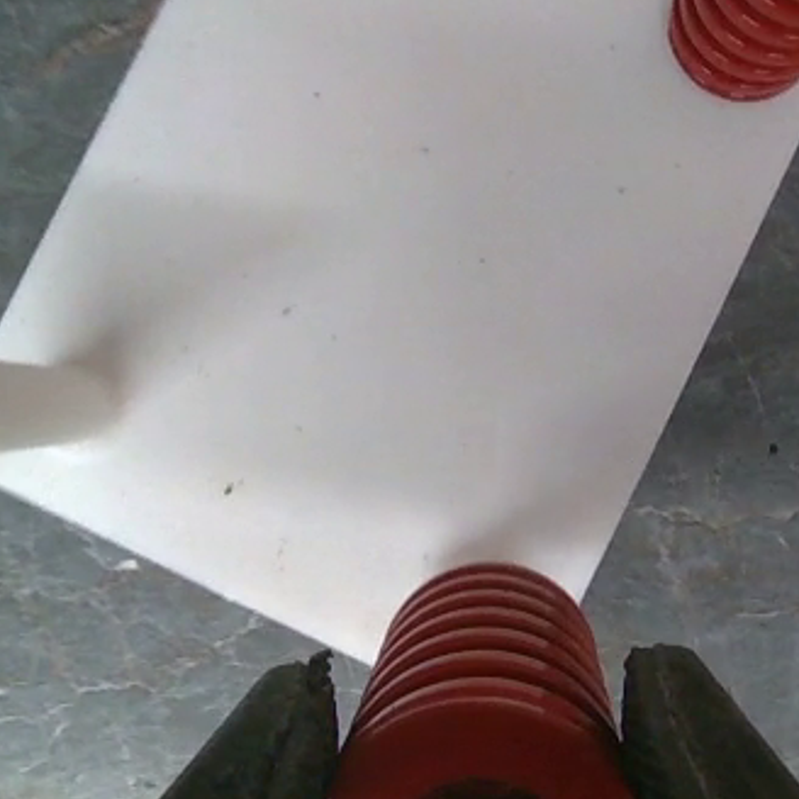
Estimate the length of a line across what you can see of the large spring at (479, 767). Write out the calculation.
Physical span: about 2.4 cm
Edge pixels: (339, 767), (617, 767)
Apparent span = 617 - 339 = 278 px
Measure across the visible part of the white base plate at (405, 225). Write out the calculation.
Physical span: about 12.1 cm
Edge pixels: (125, 82), (693, 357)
Apparent span = sqrt((693 - 125)^2 + (357 - 82)^2) = 631 px
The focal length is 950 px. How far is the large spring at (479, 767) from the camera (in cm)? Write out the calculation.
Distance = focal length * physical span / apparent span = 950 * 2.4 / 278 = 8.2 cm
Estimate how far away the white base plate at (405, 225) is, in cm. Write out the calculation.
Distance = focal length * physical span / apparent span = 950 * 12.1 / 631 = 18.2 cm
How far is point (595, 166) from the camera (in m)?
0.18
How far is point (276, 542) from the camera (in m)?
0.18
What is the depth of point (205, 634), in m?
0.19
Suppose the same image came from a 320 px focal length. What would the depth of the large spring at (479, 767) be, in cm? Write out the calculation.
Distance = focal length * physical span / apparent span = 320 * 2.4 / 278 = 2.8 cm
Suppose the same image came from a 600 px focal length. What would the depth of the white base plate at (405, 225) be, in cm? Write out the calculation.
Distance = focal length * physical span / apparent span = 600 * 12.1 / 631 = 11.5 cm
